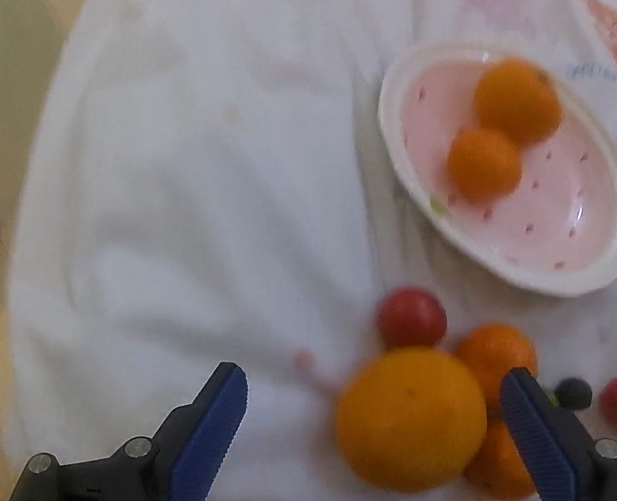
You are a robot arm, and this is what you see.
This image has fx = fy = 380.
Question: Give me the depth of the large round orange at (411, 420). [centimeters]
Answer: Depth: 12.7 centimeters.

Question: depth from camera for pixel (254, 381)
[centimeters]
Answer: I'd estimate 16.0 centimeters.

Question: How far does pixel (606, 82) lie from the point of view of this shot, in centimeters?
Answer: About 23.9 centimeters from the camera.

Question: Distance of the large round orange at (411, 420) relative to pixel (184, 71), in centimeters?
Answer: roughly 21.2 centimeters

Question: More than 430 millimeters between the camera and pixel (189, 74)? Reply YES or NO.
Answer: NO

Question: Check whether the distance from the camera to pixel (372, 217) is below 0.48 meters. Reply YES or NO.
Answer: YES

